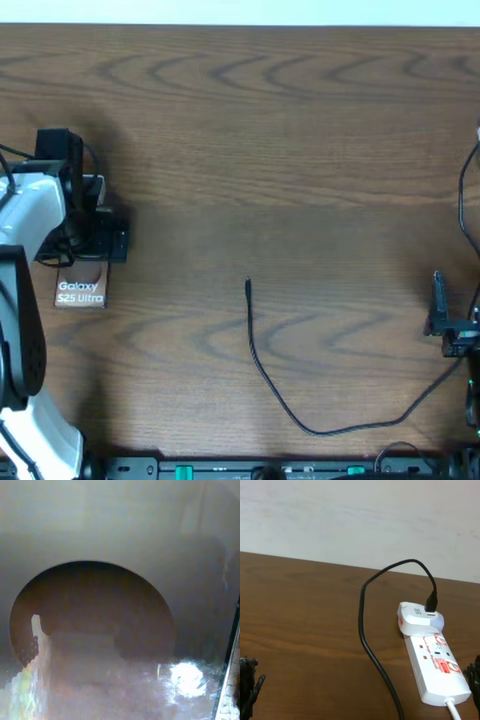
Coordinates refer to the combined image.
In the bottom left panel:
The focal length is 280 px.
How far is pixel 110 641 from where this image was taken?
0.083 m

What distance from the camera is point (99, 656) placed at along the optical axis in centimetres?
8.5

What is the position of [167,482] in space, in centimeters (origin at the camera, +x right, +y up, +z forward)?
(1.0, 2.6, 6.2)

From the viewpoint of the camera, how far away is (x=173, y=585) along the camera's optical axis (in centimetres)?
7.4

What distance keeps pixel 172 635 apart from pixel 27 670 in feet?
0.149

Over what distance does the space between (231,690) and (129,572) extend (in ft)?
0.187

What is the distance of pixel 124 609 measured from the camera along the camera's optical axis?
7.8 cm

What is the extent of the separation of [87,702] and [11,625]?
0.036 m

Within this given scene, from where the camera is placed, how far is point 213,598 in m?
0.076

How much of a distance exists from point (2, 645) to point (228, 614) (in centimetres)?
6.5

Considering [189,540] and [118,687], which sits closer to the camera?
[189,540]

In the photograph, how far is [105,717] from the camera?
0.097 meters

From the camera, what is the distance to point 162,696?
0.301 ft

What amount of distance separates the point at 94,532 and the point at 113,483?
12 mm

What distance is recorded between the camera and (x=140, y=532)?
0.068 meters

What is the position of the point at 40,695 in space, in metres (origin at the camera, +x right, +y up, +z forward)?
(-0.026, -0.031, 0.092)

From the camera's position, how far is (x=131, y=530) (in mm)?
67

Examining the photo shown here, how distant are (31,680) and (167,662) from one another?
4.3 cm

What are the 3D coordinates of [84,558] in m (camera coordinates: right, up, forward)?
(-0.009, 0.011, 0.071)

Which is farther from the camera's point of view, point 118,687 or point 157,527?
point 118,687
